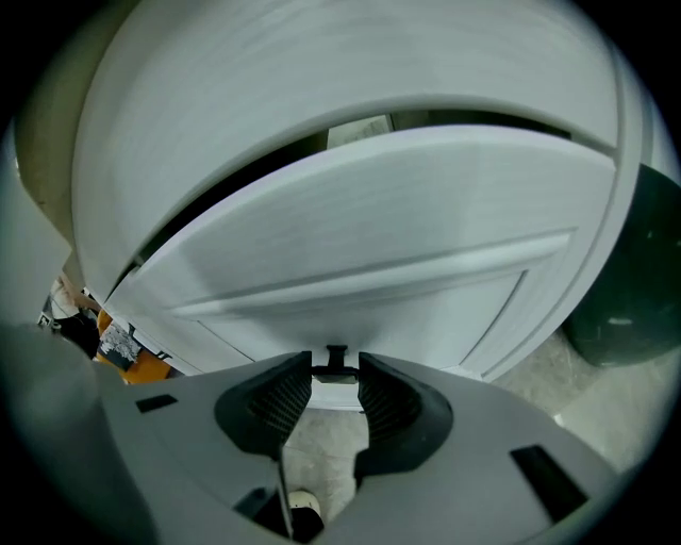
> Which of these two is further from the camera: pixel <272, 364>, the small dark drawer handle at <335, 354>?
small dark drawer handle at <335, 354>
> Tell me how far into the scene pixel <395, 377> sits, measured from the camera. Give it in millimeters. Number only.
71
> What is the depth separation between pixel <450, 376> and pixel <370, 412>, the farther of the two in millimeters? Number only.
20
> Ranking pixel <348, 376> and pixel <383, 412> by distance from the camera, which comes out farther?
pixel <348, 376>
